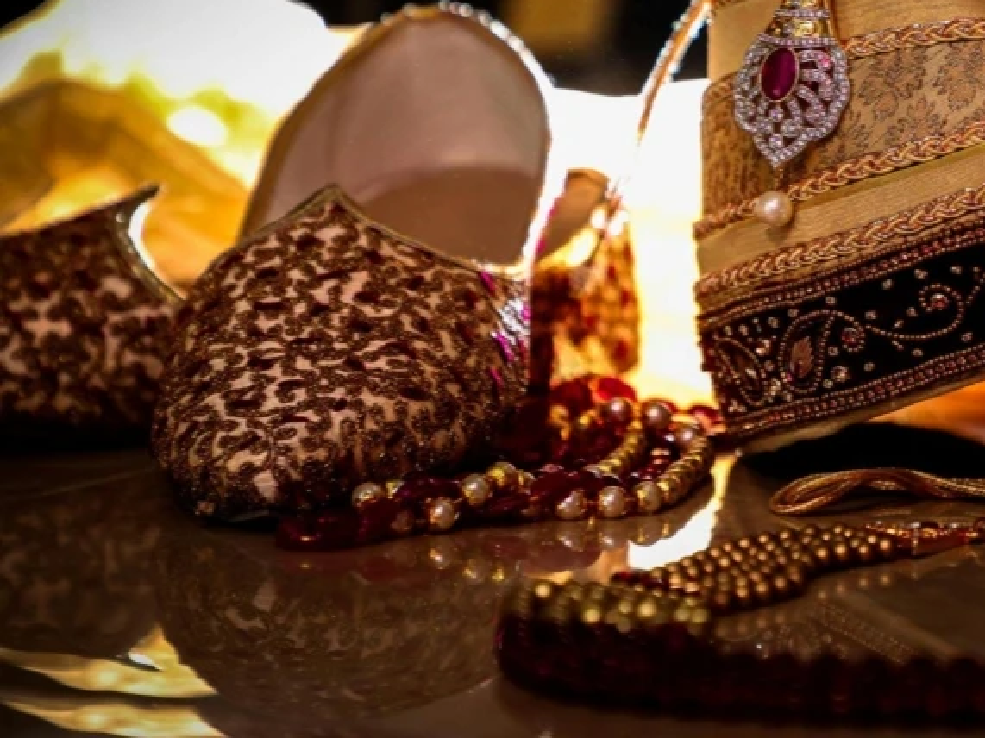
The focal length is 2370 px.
Quick one: depth of the beige embroidered shoe at <370, 278>? Round it. Use a full sentence. The range from the camera to the beige embroidered shoe at <370, 278> is 29in.
Depth reading at the gold tassel cord at <920, 487>? Round it. Use a full sentence. From where the picture was taken, the gold tassel cord at <920, 487> is about 28in away.
What's the distance from my viewpoint to the spot at <114, 230>? Round it. Use a full sentence. In this image, the depth of the spot at <114, 230> is roughly 32in.
What's the 3D distance the spot at <502, 507> to the gold tassel cord at <920, 487>? Round it. Use a full sentence. Measured in 3D, the distance from the spot at <502, 507> to the gold tassel cord at <920, 487> is 5in.
Depth to the spot at <880, 59>, please. Round it. Tell me briefly. Measured from the camera, the spot at <880, 59> is 28in away.
